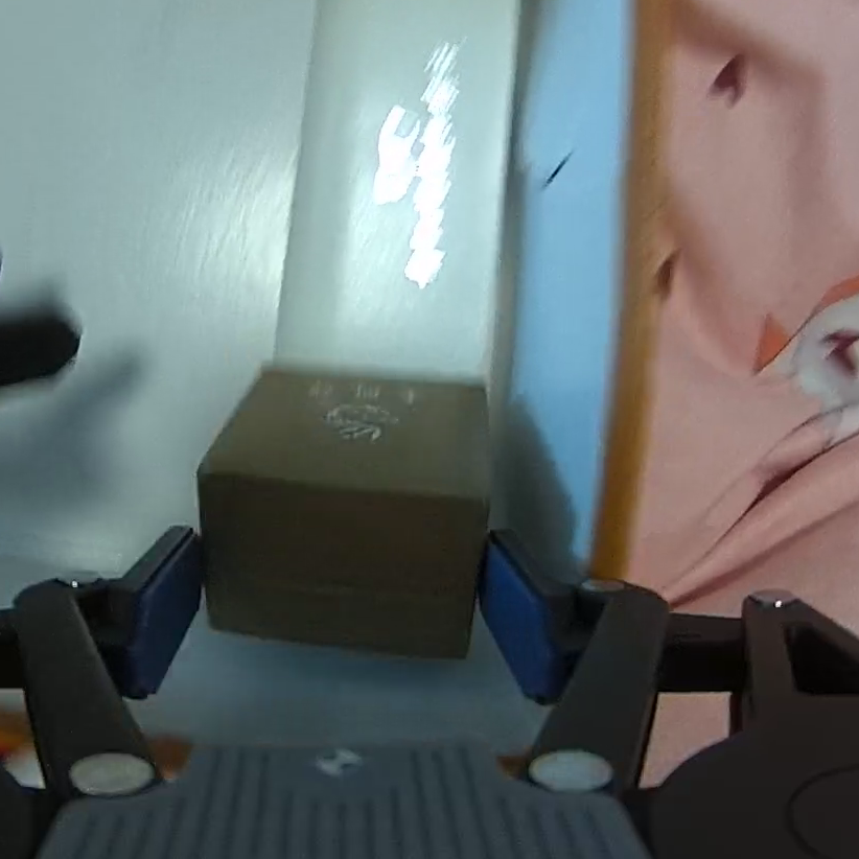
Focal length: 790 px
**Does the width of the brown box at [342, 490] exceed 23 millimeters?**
yes

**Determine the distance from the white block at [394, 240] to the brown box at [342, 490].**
The estimated distance from the brown box at [342, 490] to the white block at [394, 240] is 85 millimeters.

